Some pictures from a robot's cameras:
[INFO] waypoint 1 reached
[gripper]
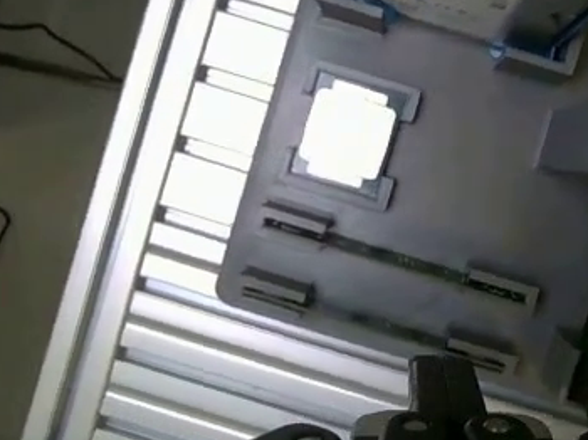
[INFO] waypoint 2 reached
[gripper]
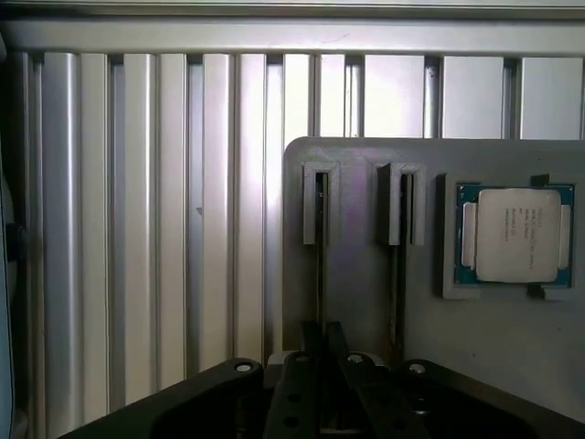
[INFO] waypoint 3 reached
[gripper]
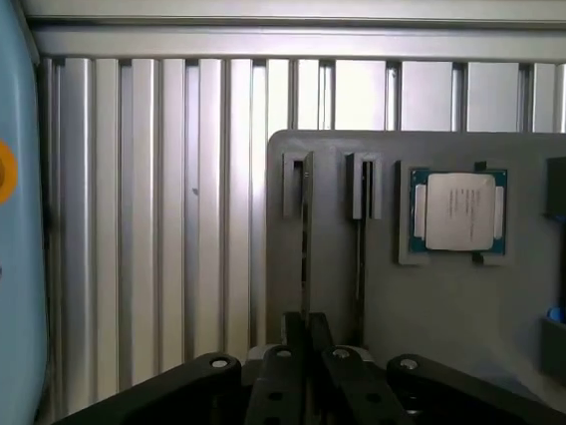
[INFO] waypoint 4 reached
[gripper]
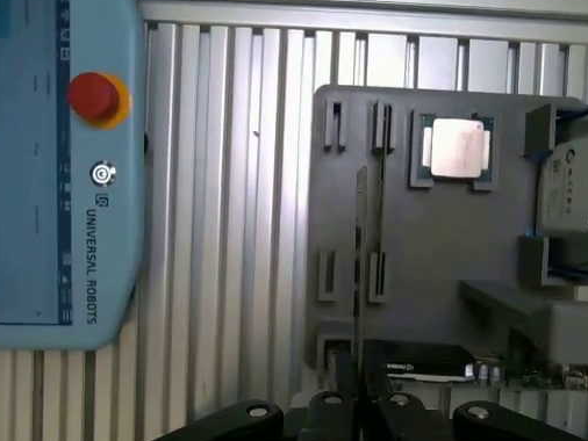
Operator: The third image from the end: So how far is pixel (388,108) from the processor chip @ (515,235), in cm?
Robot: 8.4 cm
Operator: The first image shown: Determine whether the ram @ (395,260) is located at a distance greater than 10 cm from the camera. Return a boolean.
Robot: true
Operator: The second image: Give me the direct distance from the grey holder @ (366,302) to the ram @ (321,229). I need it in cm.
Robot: 4.7 cm
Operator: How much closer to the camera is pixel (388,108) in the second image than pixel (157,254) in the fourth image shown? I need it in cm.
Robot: 17.9 cm
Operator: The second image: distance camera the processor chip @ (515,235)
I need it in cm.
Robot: 15.9 cm
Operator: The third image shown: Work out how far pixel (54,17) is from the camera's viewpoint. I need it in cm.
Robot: 22.6 cm
